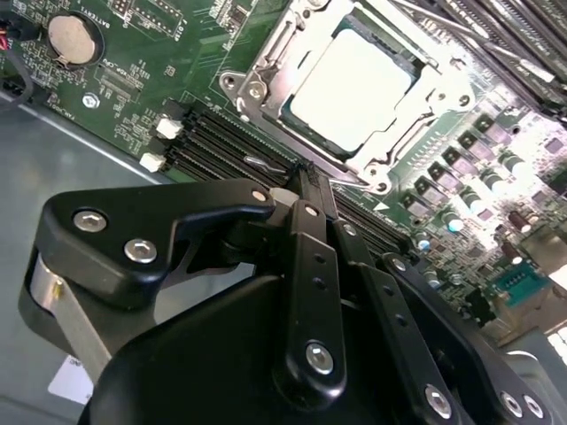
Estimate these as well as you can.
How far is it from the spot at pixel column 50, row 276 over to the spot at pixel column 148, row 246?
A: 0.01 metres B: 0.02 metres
B: 0.02 metres
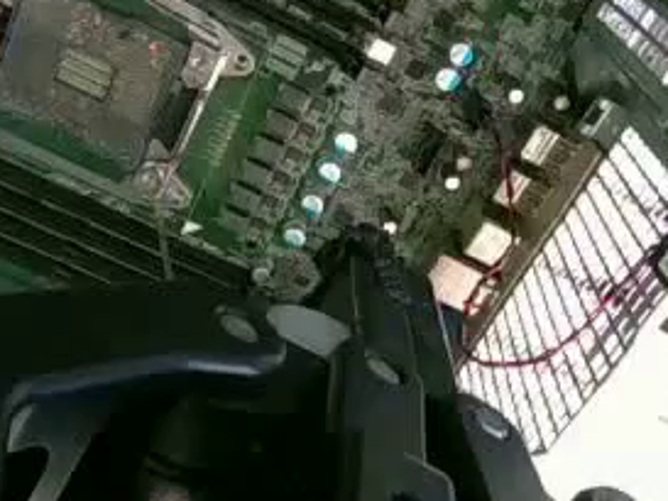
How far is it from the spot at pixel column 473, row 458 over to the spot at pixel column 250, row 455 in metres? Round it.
0.03 metres
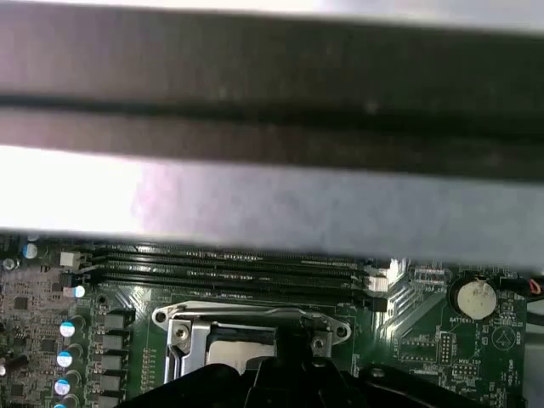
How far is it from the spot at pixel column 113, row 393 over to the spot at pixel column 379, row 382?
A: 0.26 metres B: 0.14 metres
B: 0.14 metres
